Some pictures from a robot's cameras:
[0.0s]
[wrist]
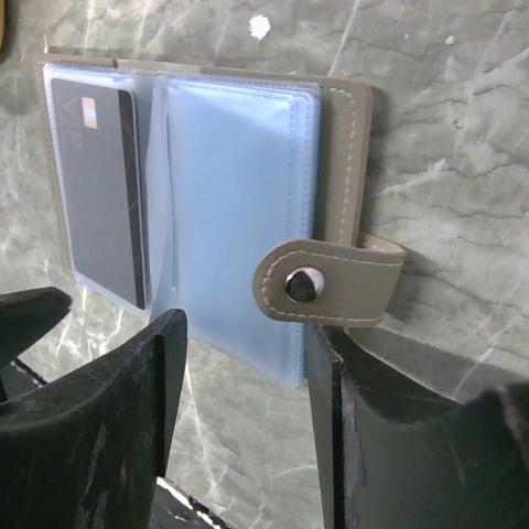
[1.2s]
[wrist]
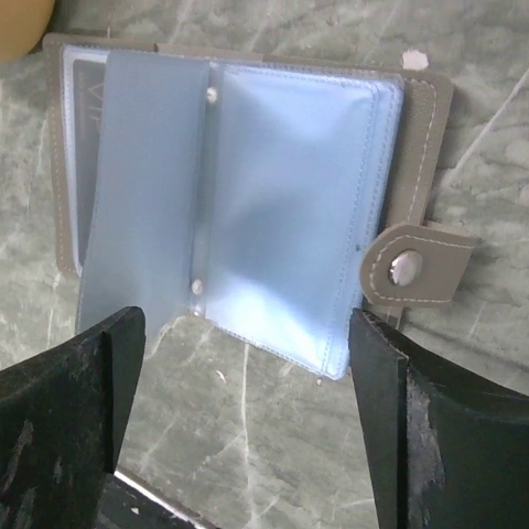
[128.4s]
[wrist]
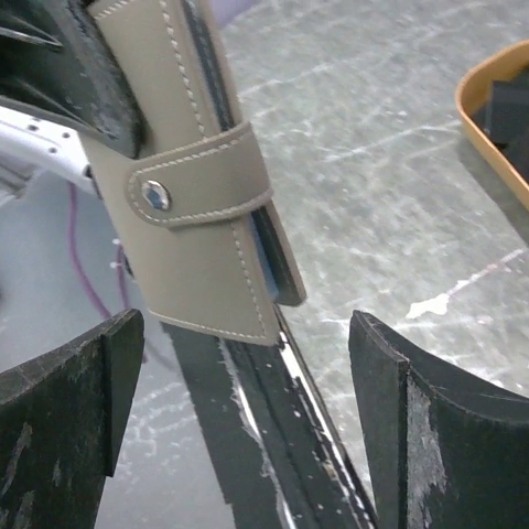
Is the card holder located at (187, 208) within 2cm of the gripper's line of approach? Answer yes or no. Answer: No.
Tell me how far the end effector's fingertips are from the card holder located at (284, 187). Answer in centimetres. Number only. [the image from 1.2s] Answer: 4.6
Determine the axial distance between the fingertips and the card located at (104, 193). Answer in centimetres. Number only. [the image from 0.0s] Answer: 5.9
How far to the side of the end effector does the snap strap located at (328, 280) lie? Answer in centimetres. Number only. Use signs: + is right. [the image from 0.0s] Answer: 2.2
